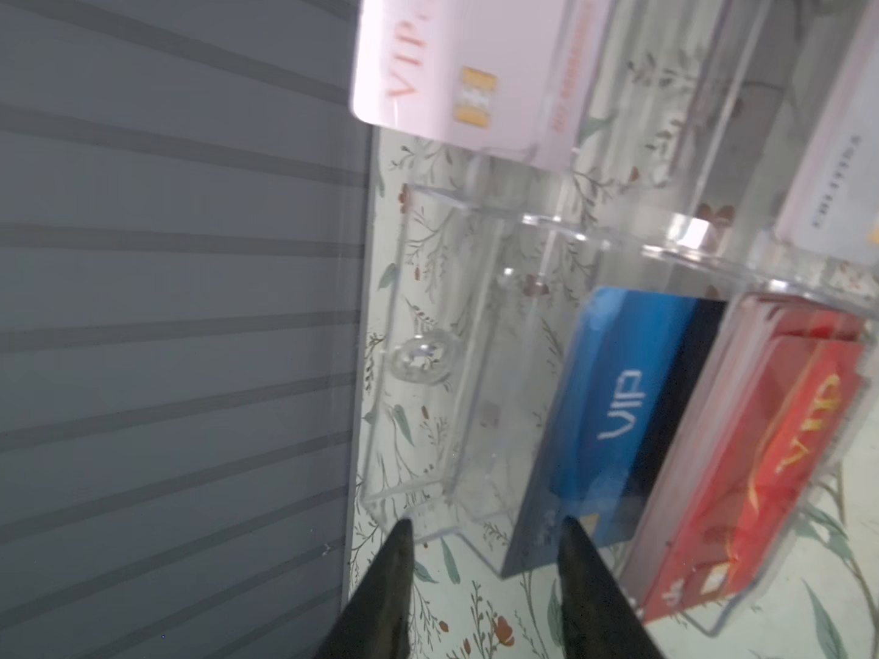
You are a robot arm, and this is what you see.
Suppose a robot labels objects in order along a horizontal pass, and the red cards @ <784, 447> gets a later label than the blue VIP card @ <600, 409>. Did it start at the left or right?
left
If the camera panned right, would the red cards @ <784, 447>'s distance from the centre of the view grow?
no
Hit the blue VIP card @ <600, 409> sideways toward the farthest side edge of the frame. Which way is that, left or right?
left
